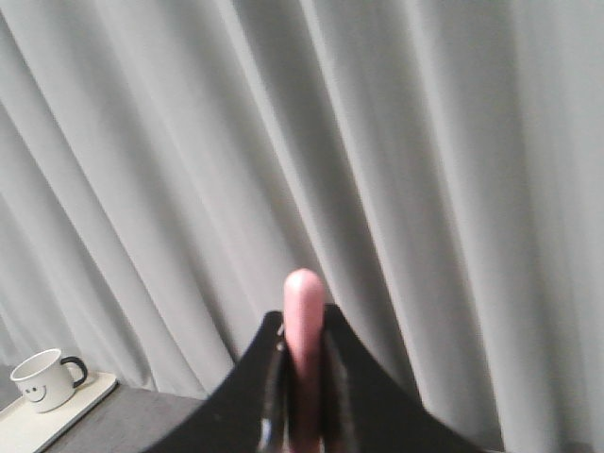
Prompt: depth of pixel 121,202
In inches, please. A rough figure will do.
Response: Pixel 121,202 sits about 25 inches away.

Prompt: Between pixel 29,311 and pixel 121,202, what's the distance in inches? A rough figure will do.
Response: Approximately 22 inches.

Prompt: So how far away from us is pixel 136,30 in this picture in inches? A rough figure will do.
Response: Estimated at 19 inches.

